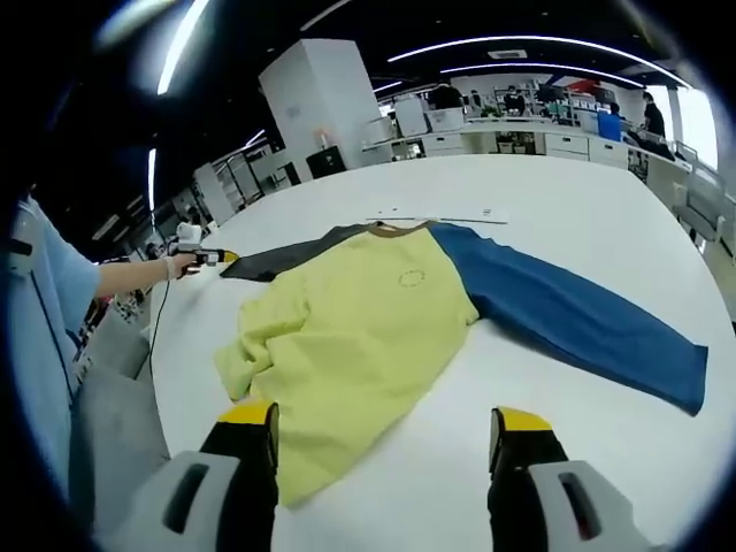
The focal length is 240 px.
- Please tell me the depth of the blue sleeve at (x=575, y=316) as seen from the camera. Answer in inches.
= 7.2
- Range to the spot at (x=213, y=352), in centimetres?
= 31.9
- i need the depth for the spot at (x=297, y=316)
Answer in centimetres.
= 29.2
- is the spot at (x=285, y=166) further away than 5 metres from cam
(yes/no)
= no
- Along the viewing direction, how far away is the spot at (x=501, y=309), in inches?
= 8.1
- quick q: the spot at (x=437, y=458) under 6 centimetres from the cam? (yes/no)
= no
